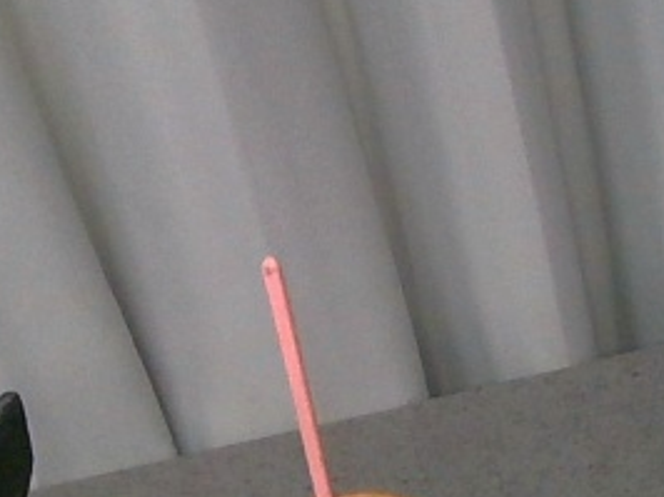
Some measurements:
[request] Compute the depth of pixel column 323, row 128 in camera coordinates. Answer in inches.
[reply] Around 22.5 in.
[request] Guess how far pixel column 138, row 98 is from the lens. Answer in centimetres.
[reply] Maybe 56.3 cm.
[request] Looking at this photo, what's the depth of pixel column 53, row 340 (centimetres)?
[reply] That's 61.0 cm.
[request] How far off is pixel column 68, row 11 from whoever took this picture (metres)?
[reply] 0.550 m from the camera.
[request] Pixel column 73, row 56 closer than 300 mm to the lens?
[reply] no
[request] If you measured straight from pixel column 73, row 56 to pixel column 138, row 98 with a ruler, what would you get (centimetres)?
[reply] About 4.5 cm, straight-line.
